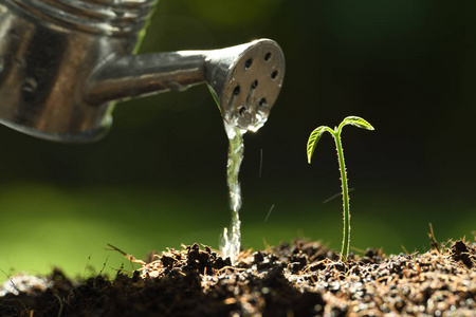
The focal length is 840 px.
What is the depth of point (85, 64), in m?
0.422
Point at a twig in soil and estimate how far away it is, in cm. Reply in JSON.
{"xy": [127, 256], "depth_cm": 39.2}
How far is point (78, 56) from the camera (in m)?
0.419
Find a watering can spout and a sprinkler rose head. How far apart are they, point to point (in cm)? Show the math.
Watering can spout: at (188, 69), depth ≈ 39.1 cm
Sprinkler rose head: at (245, 81), depth ≈ 37.8 cm
Gap across the image ≈ 2.7 cm
Depth gap = 39.1 − 37.8 = 1.3 cm
Total distance = √(gap across the image² + depth gap²) = √(2.7² + 1.3²) = 3.0 cm
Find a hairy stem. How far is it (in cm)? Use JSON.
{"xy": [343, 197], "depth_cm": 37.6}
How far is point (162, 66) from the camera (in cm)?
39.9
